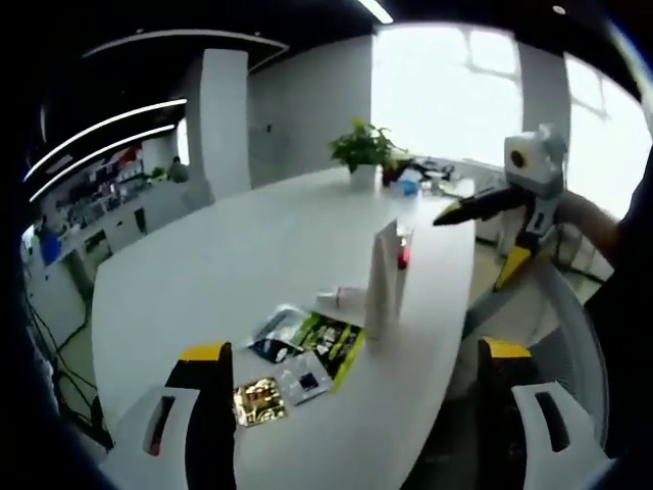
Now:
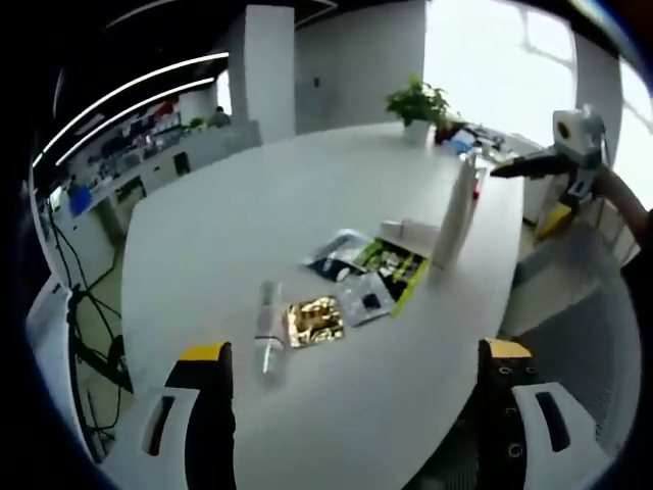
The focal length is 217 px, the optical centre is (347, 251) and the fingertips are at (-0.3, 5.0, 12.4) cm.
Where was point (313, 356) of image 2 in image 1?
[261, 435]
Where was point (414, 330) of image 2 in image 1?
[354, 404]
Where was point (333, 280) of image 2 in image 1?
[272, 361]
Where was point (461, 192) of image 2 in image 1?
[380, 269]
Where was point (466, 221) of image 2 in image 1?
[392, 295]
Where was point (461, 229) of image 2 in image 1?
[386, 305]
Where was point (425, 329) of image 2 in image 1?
[365, 401]
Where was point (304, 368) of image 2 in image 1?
[254, 445]
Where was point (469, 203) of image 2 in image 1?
[394, 276]
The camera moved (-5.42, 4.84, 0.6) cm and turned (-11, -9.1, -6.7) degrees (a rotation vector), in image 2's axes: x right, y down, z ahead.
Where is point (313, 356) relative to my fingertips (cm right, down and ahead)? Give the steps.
In image 1: (261, 435)
Lens distortion: too large to triangulate
Depth ≈ 21.2 cm
Right of the camera ≈ -3.6 cm
Down from the camera ≈ 11.3 cm
Offset = (right, down, depth) − fingertips = (-3.6, 11.3, 21.2) − (-0.3, 5.0, 12.4) = (-3.3, 6.3, 8.8) cm
Between the fingers? no
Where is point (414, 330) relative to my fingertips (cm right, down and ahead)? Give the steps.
In image 1: (354, 404)
Lens distortion: too large to triangulate
Depth ≈ 23.5 cm
Right of the camera ≈ 7.9 cm
Down from the camera ≈ 9.3 cm
Offset = (right, down, depth) − fingertips = (7.9, 9.3, 23.5) − (-0.3, 5.0, 12.4) = (8.2, 4.3, 11.1) cm
Between the fingers? no
